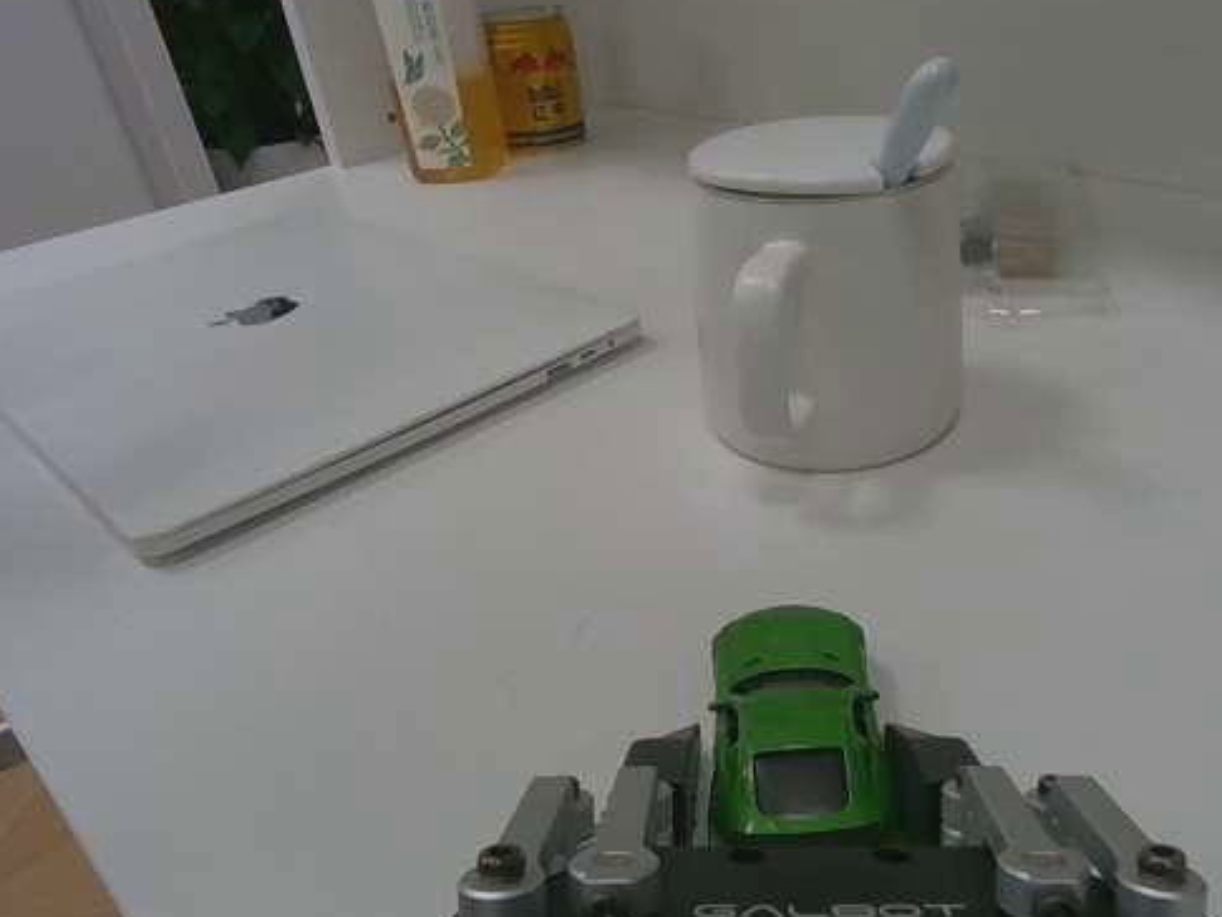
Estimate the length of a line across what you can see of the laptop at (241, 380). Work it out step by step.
Physical size ≈ 22.1 cm
Edge pixels: (28, 443), (560, 287)
Size in the image = √((560 − 28)² + (443 − 287)²) = 554 px
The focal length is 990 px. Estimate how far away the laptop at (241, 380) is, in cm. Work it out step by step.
Distance from the camera = focal length × physical size / size in the image = 990 × 22.1 / 554 = 39.5 cm
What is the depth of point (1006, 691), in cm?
24.4
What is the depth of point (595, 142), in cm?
73.0
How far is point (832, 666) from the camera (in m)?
0.23
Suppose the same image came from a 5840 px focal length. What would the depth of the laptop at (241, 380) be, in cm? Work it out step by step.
Distance from the camera = focal length × physical size / size in the image = 5840 × 22.1 / 554 = 233.0 cm
